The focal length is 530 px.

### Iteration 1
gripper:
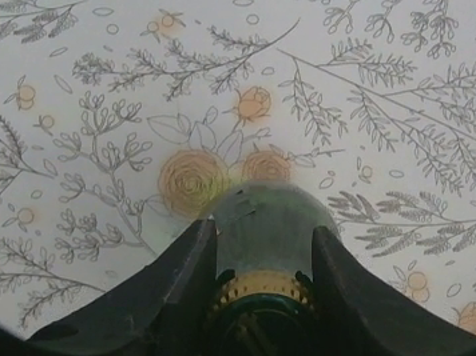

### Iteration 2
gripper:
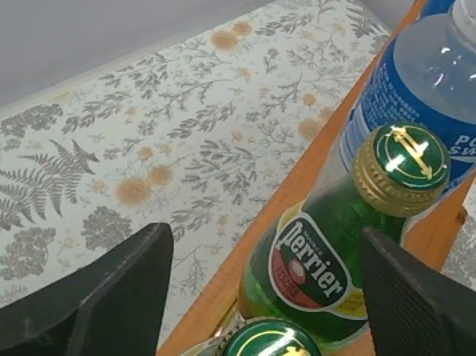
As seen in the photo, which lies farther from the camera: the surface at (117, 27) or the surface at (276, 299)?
surface at (117, 27)
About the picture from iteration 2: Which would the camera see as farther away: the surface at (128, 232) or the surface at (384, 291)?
surface at (128, 232)
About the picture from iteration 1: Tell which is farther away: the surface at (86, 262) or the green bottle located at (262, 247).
surface at (86, 262)
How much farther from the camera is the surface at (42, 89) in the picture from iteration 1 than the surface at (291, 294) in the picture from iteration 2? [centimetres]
8.7
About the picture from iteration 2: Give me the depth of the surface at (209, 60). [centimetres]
78.4
